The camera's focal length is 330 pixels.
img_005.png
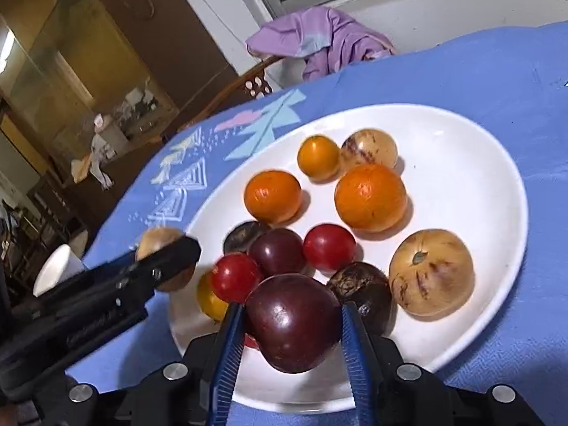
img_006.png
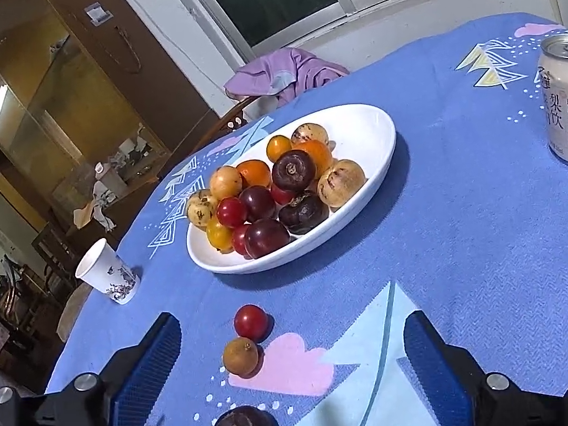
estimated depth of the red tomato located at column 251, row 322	23.8 cm
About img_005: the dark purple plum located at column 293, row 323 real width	3.7 cm
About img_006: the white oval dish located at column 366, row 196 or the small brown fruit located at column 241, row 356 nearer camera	the small brown fruit
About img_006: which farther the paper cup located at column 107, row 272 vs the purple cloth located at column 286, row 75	the purple cloth
